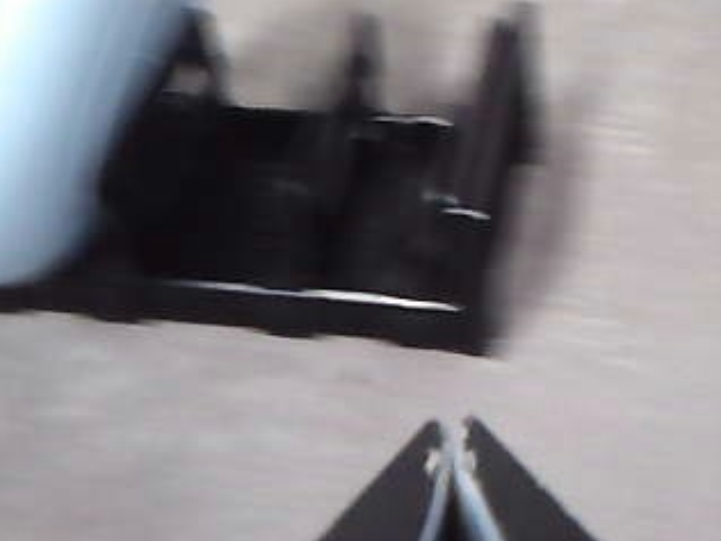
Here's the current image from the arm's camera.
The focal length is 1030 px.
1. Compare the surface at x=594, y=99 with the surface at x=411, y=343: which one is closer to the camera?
the surface at x=411, y=343
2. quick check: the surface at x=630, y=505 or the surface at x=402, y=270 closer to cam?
the surface at x=630, y=505
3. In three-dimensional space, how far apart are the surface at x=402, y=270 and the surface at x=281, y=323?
53 mm
